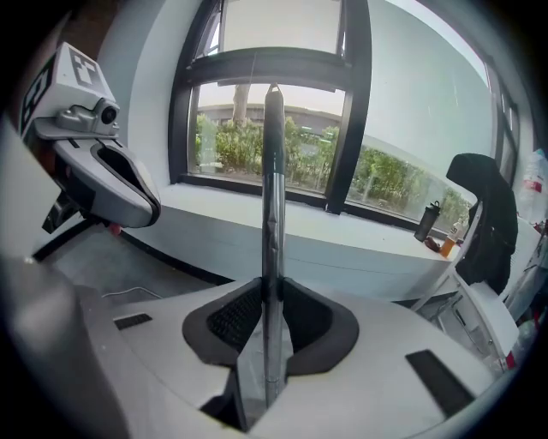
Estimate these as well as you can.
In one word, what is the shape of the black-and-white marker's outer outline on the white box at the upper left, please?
Square

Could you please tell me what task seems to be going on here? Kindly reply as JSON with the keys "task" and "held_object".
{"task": "holding up a long, slender object with the gripper", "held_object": "a shiny, pen-like object with a tapered dark grey tip"}

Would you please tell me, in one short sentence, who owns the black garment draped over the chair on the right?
I'm afraid the photo can't show who owns it.

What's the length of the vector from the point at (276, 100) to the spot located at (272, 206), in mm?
114 mm

